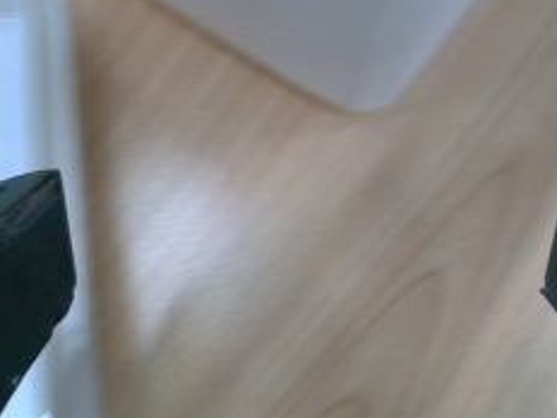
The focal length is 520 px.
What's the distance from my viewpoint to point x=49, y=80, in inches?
6.3
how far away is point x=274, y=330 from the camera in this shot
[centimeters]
14.1
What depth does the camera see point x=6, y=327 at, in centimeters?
7.3
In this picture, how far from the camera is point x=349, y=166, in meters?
0.155
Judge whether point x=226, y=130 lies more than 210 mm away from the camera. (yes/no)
no
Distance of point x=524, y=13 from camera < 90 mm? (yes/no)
no
